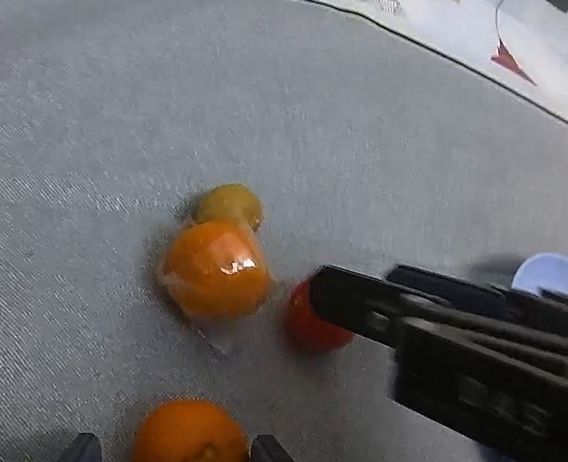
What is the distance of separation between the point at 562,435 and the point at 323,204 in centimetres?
20.0

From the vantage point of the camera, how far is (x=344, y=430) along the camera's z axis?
8.45 inches

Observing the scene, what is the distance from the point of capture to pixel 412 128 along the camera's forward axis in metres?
0.37

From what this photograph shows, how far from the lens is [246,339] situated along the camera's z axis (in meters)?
0.22

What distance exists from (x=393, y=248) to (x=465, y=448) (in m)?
0.11

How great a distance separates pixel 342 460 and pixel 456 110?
1.006 feet

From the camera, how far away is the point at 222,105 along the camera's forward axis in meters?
0.28

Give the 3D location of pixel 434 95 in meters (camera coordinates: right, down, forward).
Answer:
(0.123, -0.111, 0.408)

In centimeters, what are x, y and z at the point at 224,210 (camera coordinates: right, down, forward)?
(-2.4, -0.9, 22.0)

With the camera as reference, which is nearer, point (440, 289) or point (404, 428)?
point (440, 289)

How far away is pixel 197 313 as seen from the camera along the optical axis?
0.20 m

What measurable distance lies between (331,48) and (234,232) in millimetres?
222

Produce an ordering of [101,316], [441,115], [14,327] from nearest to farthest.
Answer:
[14,327] < [101,316] < [441,115]

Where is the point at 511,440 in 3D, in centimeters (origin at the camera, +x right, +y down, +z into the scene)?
(5.1, 4.2, 10.0)

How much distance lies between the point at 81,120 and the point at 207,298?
0.11 meters

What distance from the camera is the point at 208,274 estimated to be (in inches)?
7.48

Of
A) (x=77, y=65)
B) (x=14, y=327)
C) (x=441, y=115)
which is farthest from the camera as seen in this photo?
(x=441, y=115)

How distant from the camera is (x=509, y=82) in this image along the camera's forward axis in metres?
0.51

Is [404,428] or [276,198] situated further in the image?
[276,198]

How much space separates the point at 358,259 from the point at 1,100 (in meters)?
0.19

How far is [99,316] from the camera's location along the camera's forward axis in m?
0.19

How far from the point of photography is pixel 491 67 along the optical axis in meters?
0.50

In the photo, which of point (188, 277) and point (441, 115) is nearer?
point (188, 277)
